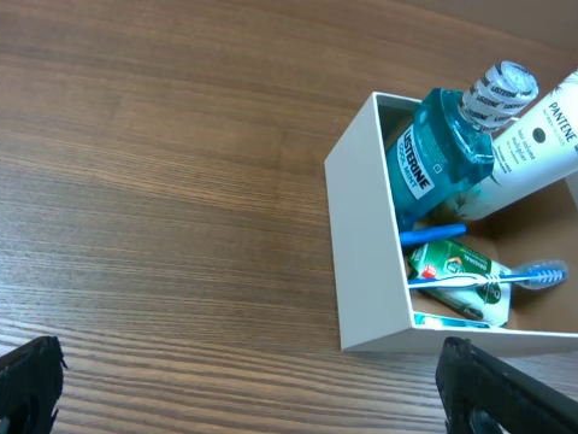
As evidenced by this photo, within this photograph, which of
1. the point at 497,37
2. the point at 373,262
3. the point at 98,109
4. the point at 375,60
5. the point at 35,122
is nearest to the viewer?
the point at 373,262

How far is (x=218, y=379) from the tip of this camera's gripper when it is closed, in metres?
0.212

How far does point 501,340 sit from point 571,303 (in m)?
0.104

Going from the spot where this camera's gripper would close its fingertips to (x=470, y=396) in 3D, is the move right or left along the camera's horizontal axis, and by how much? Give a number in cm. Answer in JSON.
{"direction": "right", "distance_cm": 4.8}

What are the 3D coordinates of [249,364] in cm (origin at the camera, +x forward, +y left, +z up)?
(29.6, 3.0, -11.2)

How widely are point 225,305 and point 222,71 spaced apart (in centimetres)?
25.5

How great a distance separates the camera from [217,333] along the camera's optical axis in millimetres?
298

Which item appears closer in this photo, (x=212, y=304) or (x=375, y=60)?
(x=212, y=304)

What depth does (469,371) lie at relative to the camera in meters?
0.086

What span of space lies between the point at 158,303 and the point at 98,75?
0.777 ft

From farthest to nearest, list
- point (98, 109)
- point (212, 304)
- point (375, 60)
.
point (375, 60) > point (98, 109) > point (212, 304)

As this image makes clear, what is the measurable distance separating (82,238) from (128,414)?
5.36 inches

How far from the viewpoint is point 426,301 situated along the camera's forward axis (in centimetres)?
36.6

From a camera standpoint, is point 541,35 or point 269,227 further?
point 541,35

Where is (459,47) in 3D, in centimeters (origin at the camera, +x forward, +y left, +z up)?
(57.2, -23.8, 23.8)

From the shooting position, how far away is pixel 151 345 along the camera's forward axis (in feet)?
0.916

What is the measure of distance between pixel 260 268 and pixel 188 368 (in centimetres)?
9.9

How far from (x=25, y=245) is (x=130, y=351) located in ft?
0.379

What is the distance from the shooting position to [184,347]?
286 mm

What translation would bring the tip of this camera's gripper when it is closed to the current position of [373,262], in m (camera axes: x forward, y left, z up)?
(0.189, -0.069, 0.002)

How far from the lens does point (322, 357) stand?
12.45 inches

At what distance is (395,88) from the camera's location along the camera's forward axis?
491mm

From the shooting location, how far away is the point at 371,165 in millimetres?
303

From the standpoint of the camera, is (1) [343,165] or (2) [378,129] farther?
(1) [343,165]

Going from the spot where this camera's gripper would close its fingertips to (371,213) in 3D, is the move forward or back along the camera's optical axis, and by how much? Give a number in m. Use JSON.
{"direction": "forward", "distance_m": 0.200}

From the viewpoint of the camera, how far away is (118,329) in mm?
276

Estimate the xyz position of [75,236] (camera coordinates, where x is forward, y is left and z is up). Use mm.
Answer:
(295, 170, -16)
